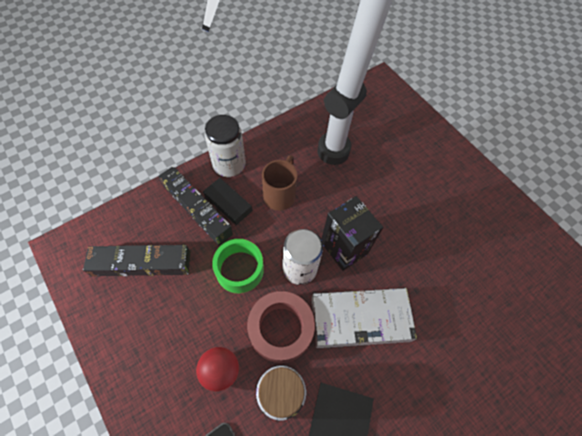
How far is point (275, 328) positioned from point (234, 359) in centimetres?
10.2

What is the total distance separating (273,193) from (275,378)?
33.7cm

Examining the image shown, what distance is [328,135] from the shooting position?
81.2cm

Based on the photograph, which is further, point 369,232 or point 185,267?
point 185,267

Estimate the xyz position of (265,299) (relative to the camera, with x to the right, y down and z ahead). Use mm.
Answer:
(-44, 144, 678)

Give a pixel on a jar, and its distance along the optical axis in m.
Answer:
[281,392], 0.568 m

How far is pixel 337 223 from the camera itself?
654mm

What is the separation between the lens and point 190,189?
777mm

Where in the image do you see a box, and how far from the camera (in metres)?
(137,260), 0.713 metres

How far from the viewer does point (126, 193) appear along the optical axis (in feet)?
2.683

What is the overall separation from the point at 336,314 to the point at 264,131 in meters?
0.458

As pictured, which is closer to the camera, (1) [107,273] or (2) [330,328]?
(2) [330,328]

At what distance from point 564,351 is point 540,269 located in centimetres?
15.8

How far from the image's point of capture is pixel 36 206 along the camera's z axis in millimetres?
1630

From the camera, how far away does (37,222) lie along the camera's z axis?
5.245 ft

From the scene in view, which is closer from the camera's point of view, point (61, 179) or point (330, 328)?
point (330, 328)

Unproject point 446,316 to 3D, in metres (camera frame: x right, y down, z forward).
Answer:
(0.293, 0.186, 0.722)

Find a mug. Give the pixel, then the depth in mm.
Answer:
(279,178), 819 mm

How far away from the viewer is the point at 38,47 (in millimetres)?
2044

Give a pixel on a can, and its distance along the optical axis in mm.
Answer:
(302, 255), 637 mm

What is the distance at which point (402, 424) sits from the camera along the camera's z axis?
0.640 meters
